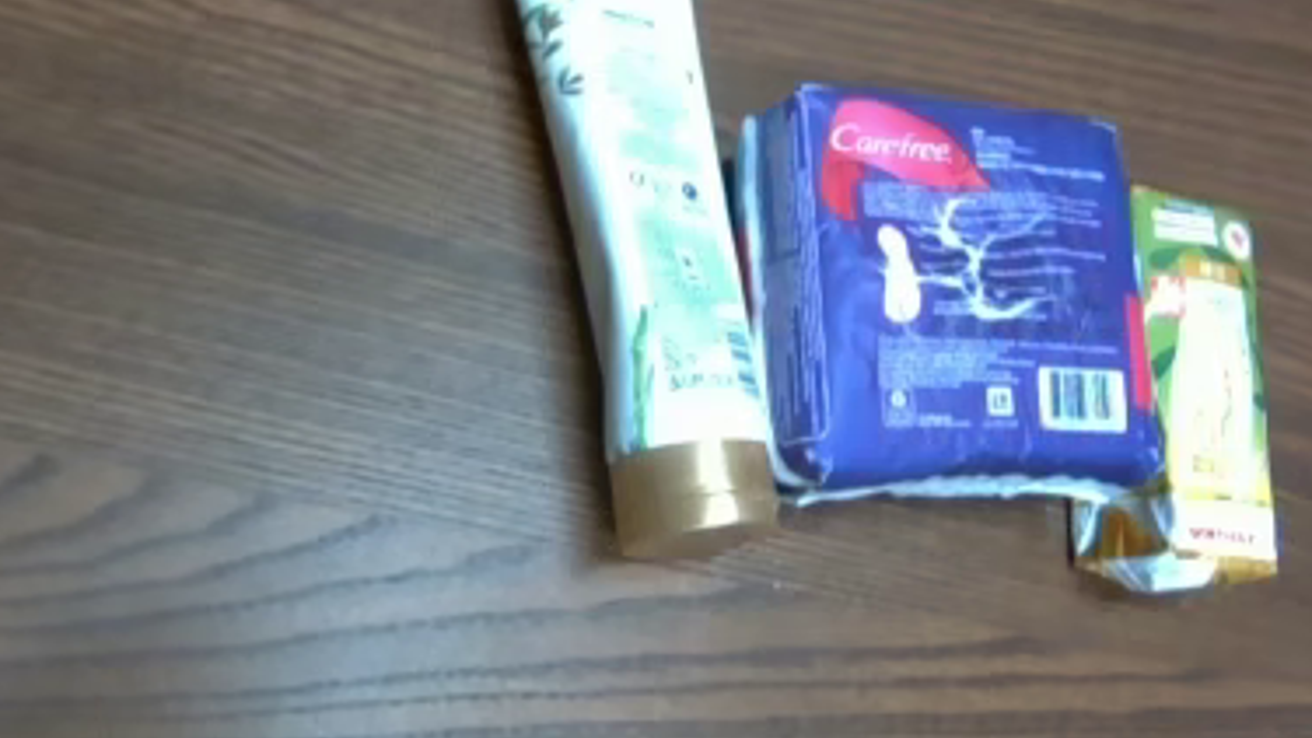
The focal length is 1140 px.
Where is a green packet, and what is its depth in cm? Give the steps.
Location: (1177, 536)
Edges: (1173, 197), (1173, 589)
Size in the image = 589 − 197 = 392 px
Physical size ≈ 13.6 cm
Distance from the camera = focal length × physical size / size in the image = 1140 × 13.6 / 392 = 39.6 cm
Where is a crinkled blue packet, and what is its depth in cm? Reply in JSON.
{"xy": [935, 208], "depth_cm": 34.8}
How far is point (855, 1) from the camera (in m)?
0.431
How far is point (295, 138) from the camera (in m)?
0.359
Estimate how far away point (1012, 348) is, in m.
0.343
